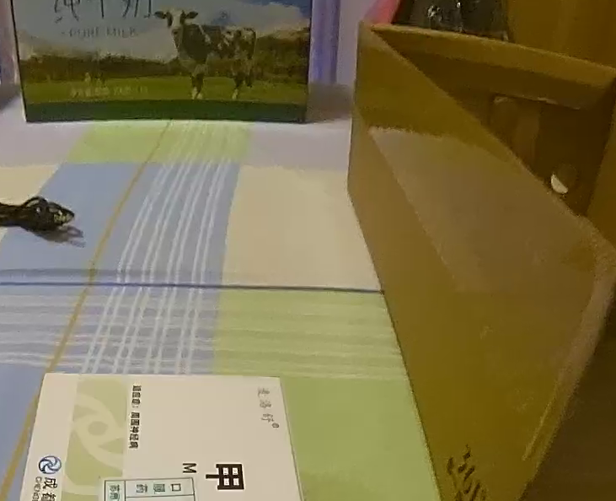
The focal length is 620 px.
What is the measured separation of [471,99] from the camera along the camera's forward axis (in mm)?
440

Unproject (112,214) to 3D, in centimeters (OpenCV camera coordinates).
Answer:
(-12.9, -2.6, 41.2)

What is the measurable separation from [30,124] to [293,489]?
21.20 inches

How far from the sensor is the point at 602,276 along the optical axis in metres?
0.134

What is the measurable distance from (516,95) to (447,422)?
293 mm

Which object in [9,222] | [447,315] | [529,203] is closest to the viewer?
[529,203]

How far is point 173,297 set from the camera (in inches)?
13.10

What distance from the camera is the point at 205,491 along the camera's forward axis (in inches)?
5.08

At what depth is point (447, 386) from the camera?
23.6 centimetres

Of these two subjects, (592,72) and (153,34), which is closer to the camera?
(592,72)

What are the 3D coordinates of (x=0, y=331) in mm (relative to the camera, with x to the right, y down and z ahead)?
(-156, 38, 293)

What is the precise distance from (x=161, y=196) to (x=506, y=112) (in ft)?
0.847

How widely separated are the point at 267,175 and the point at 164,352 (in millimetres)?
224

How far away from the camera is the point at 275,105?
0.591 m

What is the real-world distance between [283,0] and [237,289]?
31.7 centimetres

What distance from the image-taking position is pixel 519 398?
0.564 feet

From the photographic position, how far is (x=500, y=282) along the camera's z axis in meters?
0.192

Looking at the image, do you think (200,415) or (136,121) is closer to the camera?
(200,415)

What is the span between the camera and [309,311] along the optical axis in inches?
13.13

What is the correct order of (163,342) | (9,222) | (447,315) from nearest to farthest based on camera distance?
(447,315) → (163,342) → (9,222)

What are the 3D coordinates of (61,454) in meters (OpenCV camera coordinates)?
(-0.056, 0.046, 0.131)

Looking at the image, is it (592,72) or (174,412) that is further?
(592,72)

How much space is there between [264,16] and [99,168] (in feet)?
0.677
